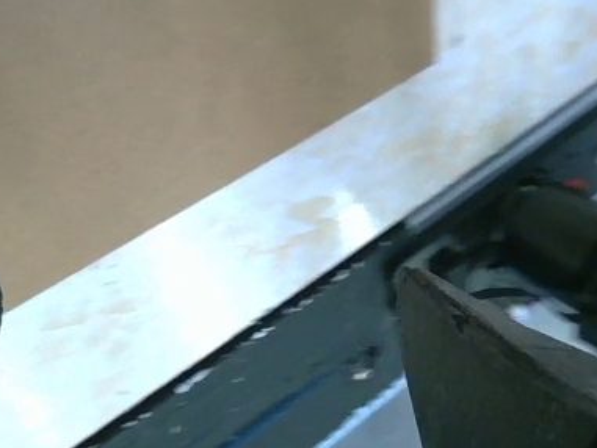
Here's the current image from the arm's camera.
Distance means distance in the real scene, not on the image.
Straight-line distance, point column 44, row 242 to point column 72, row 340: 5.1 cm.
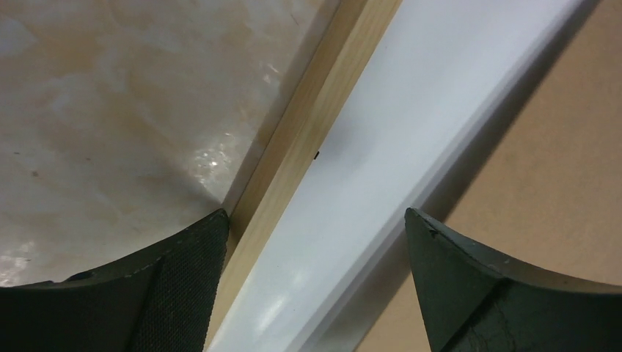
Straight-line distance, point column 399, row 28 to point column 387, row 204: 11.5 cm.
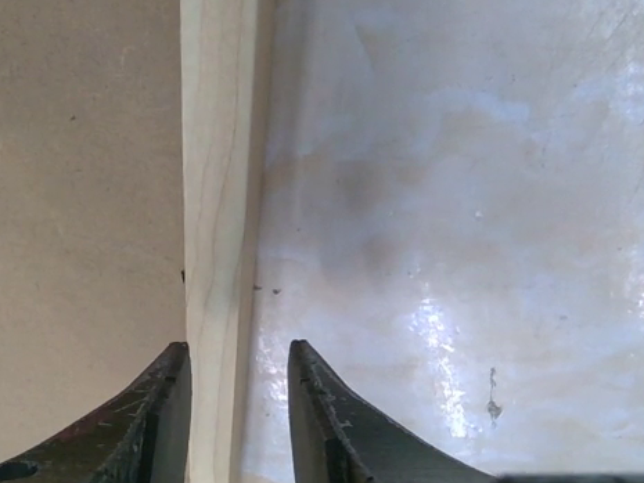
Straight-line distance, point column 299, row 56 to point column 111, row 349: 12.4 cm.
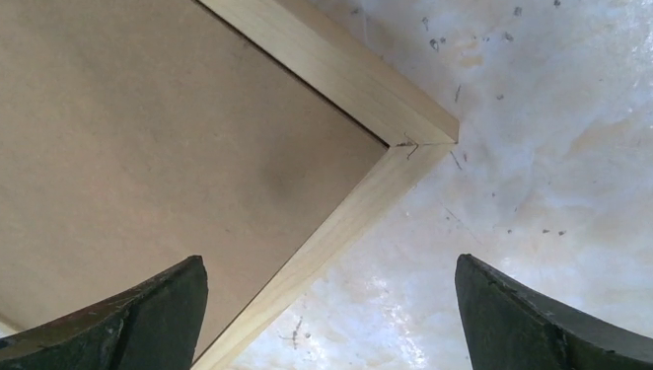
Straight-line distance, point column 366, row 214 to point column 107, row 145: 11.9 cm.
